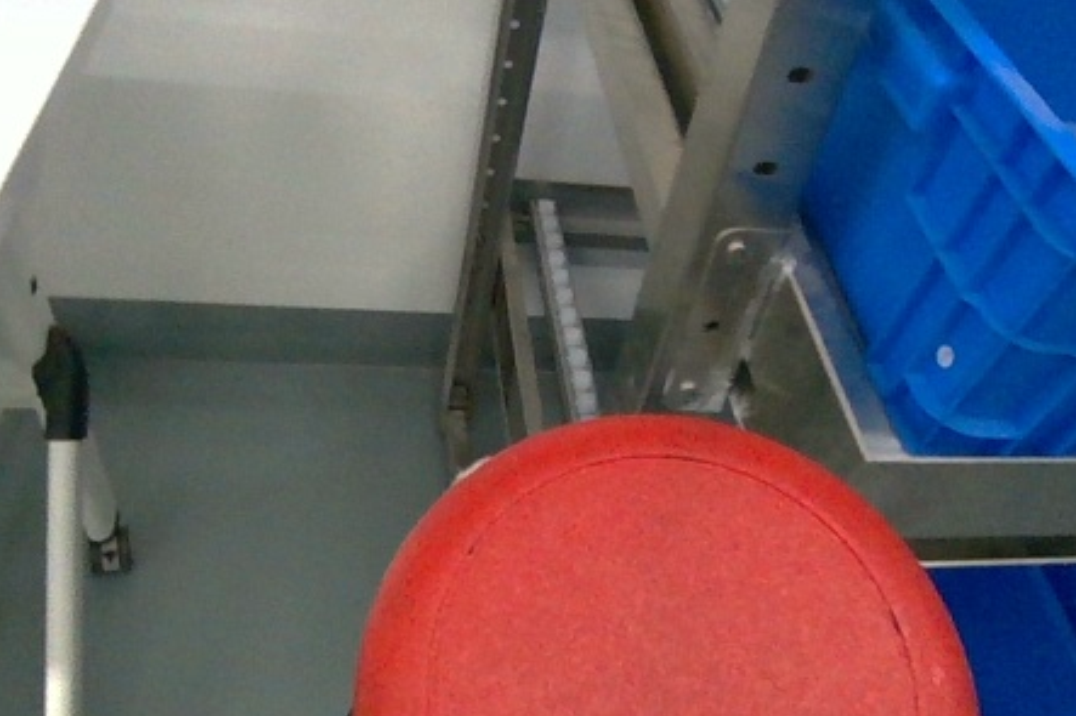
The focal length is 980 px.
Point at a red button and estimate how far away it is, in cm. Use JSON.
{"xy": [669, 685], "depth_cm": 6.2}
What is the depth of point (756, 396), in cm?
55.5
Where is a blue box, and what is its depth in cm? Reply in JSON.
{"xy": [1040, 195], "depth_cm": 37.8}
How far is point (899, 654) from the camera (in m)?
0.062
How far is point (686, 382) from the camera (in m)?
0.572
